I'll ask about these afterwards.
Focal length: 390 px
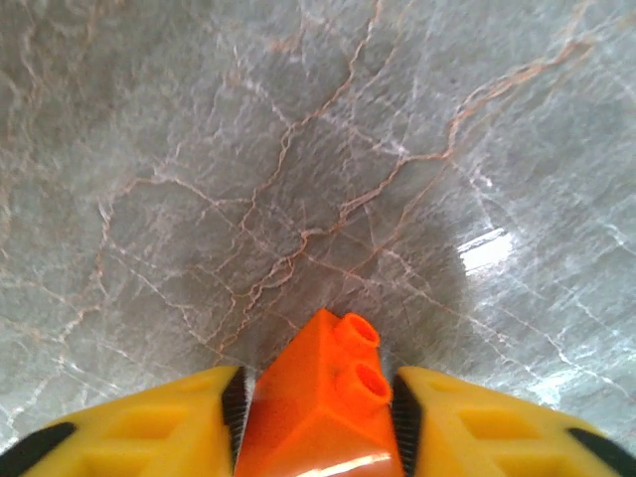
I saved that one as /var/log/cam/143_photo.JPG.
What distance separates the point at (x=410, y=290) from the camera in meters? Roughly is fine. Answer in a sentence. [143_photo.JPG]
It's about 0.09 m away.
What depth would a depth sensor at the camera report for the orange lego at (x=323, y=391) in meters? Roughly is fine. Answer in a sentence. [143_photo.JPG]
The depth is 0.07 m.
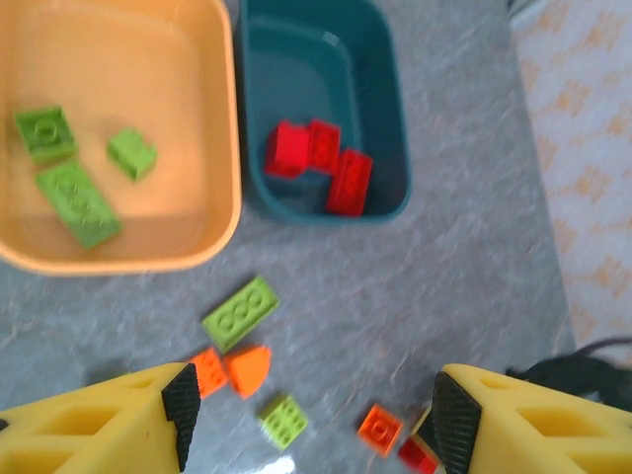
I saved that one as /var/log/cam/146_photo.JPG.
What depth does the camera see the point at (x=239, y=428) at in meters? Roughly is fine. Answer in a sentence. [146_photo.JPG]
I'd say 0.33 m.
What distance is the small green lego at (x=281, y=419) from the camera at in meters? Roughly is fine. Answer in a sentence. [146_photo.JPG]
The camera is 0.33 m from the small green lego at (x=281, y=419).
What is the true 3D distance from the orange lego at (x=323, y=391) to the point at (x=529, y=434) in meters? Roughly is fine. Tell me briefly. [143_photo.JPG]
Best guess: 0.03 m.
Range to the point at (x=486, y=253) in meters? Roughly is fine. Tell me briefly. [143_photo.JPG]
Approximately 0.08 m.
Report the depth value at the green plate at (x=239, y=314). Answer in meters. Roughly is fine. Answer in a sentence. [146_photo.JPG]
It's about 0.34 m away.
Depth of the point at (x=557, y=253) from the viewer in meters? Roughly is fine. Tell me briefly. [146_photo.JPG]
Close to 0.58 m.
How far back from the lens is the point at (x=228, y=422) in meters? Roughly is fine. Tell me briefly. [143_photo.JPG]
Roughly 0.08 m from the viewpoint.
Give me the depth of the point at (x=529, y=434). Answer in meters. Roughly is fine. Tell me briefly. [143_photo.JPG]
Looks like 0.06 m.
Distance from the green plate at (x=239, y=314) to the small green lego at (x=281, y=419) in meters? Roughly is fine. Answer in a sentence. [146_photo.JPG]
It comes to 0.10 m.
